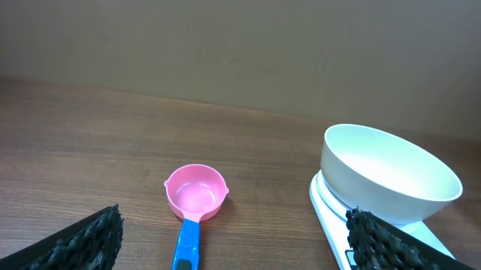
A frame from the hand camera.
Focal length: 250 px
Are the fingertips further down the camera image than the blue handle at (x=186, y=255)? No.
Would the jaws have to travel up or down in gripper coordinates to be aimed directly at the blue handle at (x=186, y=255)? Down.
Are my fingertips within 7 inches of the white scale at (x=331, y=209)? No.
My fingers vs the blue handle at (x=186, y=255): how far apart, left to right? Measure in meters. Left by 0.054 meters.
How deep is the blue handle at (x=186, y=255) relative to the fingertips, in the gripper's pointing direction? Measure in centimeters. 9.2 centimeters.
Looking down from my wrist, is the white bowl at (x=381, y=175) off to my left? No.
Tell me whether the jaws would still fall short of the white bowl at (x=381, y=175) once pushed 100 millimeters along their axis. Yes.
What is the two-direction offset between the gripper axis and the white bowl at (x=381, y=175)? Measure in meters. Right by 0.222 meters, then down by 0.154 meters.
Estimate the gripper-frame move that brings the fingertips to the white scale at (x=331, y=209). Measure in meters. Right by 0.121 meters, then down by 0.159 meters, then forward by 0.177 meters.
